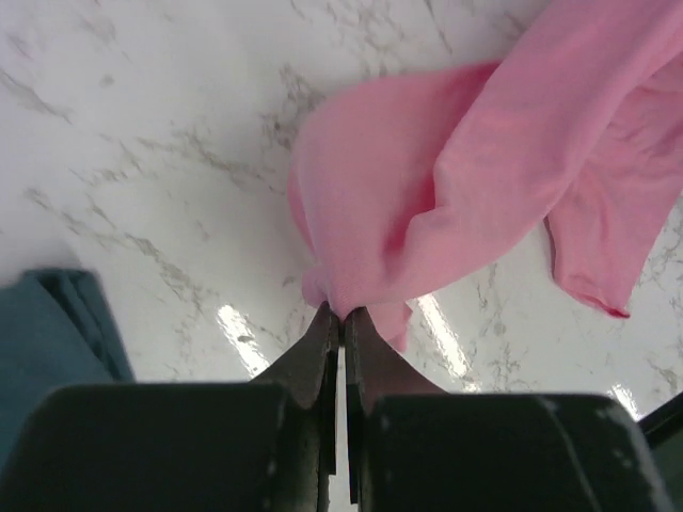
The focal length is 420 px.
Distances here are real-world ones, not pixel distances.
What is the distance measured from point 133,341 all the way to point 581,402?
386 mm

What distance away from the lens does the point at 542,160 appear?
28.2 centimetres

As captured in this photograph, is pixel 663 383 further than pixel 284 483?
Yes

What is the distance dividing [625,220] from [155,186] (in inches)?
18.11

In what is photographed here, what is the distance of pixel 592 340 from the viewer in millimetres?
431

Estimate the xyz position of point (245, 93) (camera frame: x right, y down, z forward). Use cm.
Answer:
(-9.0, -14.6, 37.0)

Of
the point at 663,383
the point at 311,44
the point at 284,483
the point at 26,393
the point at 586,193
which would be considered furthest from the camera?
the point at 663,383

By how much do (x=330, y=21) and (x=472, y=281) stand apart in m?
0.277

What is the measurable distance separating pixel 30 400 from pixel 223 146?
251mm

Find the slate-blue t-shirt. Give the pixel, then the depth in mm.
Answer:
(44, 340), 312 mm

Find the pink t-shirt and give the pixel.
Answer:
(458, 204)

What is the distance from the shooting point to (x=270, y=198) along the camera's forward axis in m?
0.374

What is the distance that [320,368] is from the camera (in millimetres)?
86

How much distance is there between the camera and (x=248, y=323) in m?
0.372

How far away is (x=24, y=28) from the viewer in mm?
339

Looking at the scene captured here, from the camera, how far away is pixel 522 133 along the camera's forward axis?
11.33 inches

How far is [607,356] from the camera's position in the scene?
434mm

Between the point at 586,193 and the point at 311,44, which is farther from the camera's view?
the point at 586,193

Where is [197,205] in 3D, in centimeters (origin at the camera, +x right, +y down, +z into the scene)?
(-13.1, -4.6, 36.4)
